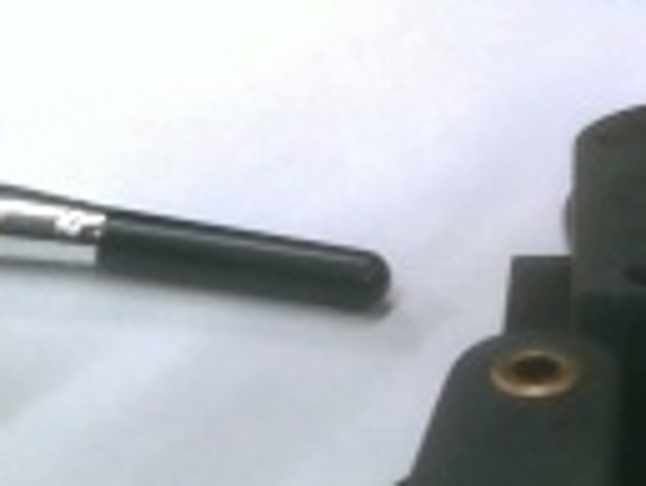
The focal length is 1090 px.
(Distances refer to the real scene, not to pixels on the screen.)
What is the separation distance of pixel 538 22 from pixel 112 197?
21.9 centimetres

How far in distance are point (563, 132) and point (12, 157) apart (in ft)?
0.625

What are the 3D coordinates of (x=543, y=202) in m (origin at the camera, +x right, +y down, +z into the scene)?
(0.076, -0.013, 0.373)

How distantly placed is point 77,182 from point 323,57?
0.388 ft

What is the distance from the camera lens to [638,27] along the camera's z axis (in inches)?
19.21

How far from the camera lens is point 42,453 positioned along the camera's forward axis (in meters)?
0.277

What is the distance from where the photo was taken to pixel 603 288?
0.076 metres

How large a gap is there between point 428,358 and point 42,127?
0.493 feet

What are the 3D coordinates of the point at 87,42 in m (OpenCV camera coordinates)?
(-0.082, -0.074, 0.420)

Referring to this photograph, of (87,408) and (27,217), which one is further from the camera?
(27,217)

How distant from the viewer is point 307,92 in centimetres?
41.1

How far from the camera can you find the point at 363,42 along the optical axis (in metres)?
0.444

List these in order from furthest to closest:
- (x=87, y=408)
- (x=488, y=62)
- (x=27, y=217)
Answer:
(x=488, y=62) → (x=27, y=217) → (x=87, y=408)

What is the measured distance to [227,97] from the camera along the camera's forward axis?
1.320 feet

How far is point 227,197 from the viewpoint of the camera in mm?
359

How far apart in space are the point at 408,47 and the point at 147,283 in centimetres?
17.2

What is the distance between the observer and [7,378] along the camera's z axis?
29.4 cm

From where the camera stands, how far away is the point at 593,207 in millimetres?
86

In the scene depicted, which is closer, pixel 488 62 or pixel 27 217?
pixel 27 217

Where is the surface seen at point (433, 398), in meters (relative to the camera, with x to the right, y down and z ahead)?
(0.030, 0.042, 0.300)

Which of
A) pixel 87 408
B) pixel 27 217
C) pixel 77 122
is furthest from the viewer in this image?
pixel 77 122

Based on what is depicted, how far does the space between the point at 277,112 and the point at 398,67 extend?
0.200 feet
